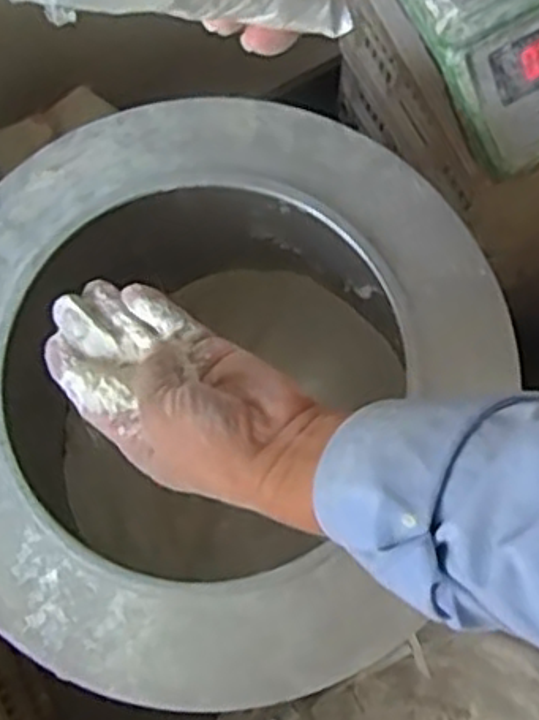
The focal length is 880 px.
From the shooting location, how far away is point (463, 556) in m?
0.312

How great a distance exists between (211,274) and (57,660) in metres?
0.401

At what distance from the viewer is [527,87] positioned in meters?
0.625

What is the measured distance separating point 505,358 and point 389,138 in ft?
1.650

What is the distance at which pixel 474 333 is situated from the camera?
0.505 m

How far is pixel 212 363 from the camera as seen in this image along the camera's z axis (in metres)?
0.430

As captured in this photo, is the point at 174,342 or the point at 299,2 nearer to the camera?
the point at 299,2

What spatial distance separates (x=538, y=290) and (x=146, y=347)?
94.6cm

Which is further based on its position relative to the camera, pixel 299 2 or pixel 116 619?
pixel 116 619

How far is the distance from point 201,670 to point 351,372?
1.160 ft

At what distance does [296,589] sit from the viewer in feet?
1.541

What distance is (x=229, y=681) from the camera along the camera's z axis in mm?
472

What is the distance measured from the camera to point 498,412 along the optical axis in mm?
347

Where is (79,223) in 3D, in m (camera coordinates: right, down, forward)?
(-0.109, -0.078, 0.513)

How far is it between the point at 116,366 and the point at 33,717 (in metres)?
0.682

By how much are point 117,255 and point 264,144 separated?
0.209 metres

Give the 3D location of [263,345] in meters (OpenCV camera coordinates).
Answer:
(-0.005, -0.012, 0.771)

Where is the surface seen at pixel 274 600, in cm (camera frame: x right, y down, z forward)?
(0.3, 12.9, 46.9)

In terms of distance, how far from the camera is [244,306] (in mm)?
778

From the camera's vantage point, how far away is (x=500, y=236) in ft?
3.134
